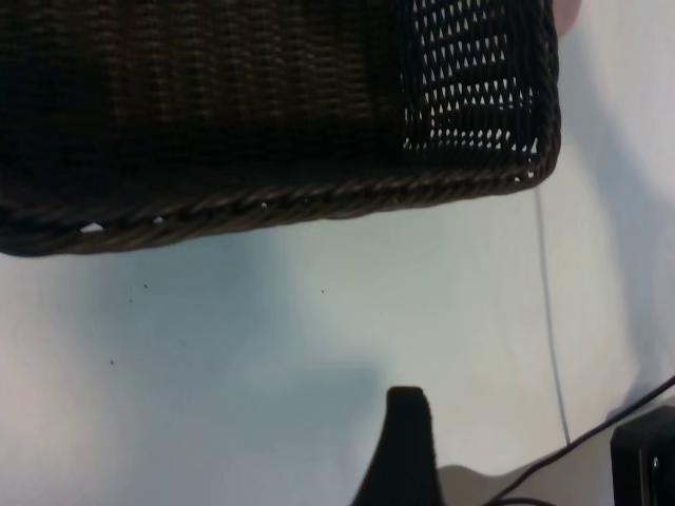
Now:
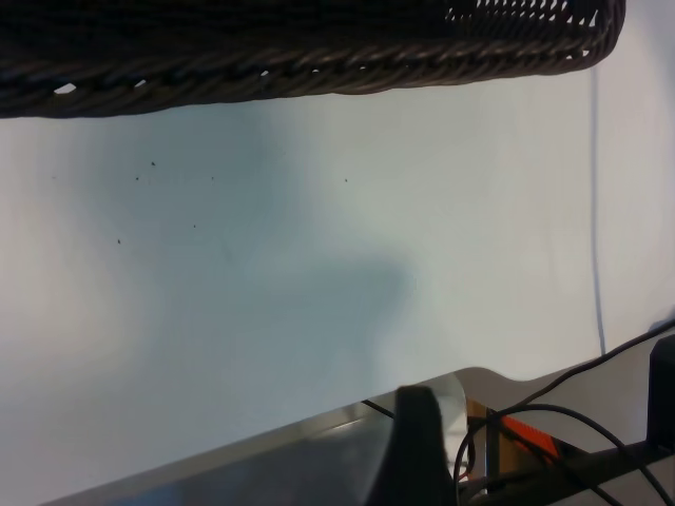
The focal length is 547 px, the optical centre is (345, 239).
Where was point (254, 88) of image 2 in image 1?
[257, 218]
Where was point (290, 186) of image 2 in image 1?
[273, 296]
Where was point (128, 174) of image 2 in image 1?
[122, 293]
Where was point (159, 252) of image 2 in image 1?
[149, 367]
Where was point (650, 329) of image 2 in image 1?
[608, 417]
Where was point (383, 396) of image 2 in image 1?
hidden
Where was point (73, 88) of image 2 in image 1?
[98, 227]
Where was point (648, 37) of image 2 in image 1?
[575, 153]
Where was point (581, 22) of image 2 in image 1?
[524, 149]
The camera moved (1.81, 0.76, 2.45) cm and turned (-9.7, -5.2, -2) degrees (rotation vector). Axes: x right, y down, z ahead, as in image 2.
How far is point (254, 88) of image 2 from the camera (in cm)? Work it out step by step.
Same point in image 1: (257, 218)
Lens distortion: small
With the camera's turn undone = (257, 218) rotated by (9.7, 5.2, 2) degrees = (309, 122)
Shift in x = 309 - 254 = 55 px
Pixels from centre = 309 - 345 = -36 px
Depth = (focal length · move right - pixels from centre · move ahead) / shift = (547 · 1.81 - (-36) · 2.45) / 55 = (990.07 - (-88.2)) / 55 = 1078.27 / 55 = 19.6 cm
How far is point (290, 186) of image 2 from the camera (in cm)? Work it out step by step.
Same point in image 1: (273, 296)
Lens distortion: small
With the camera's turn undone = (273, 296) rotated by (9.7, 5.2, 2) degrees = (323, 201)
Shift in x = 323 - 290 = 33 px
Pixels from centre = 323 - 345 = -22 px
Depth = (focal length · move right - pixels from centre · move ahead) / shift = (547 · 1.81 - (-22) · 2.45) / 33 = (990.07 - (-53.9)) / 33 = 1043.97 / 33 = 31.6 cm
